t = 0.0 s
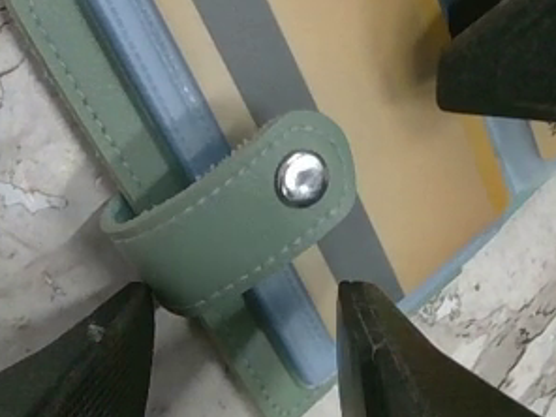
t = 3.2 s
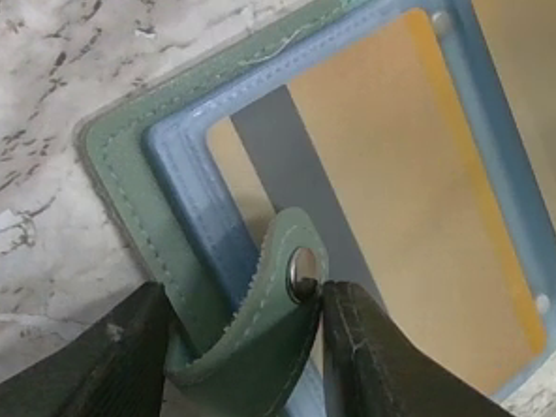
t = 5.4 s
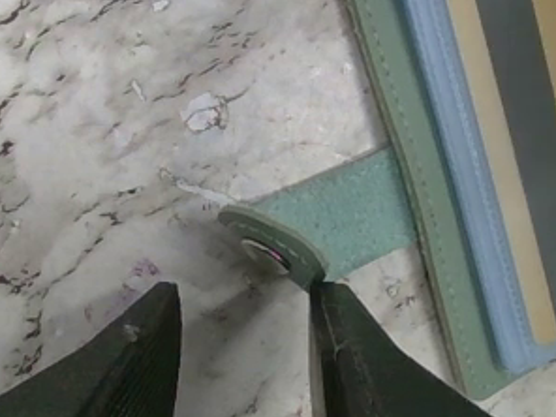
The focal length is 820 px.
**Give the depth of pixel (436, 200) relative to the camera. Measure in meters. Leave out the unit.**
0.170

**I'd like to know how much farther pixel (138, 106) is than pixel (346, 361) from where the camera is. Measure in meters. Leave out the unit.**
0.048

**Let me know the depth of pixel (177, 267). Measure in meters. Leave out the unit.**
0.159

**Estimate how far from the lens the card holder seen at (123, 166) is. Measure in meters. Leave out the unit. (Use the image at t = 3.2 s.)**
0.145

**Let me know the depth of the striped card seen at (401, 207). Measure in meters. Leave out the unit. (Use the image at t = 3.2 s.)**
0.170

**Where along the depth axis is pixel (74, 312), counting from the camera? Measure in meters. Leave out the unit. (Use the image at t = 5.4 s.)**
0.154

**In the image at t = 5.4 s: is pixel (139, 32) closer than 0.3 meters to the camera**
yes

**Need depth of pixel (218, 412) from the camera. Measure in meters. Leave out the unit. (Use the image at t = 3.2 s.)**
0.150

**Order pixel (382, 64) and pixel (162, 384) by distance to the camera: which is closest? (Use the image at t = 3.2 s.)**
pixel (162, 384)

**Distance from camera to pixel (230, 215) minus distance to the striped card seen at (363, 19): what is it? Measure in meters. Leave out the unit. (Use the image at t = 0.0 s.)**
-0.024

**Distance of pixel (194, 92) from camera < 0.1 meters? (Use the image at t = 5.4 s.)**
no

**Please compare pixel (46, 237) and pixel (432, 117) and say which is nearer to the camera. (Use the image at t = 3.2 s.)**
pixel (46, 237)

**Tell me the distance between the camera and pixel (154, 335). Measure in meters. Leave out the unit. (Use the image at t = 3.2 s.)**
0.130

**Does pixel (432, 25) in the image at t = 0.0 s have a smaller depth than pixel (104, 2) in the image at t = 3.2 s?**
no

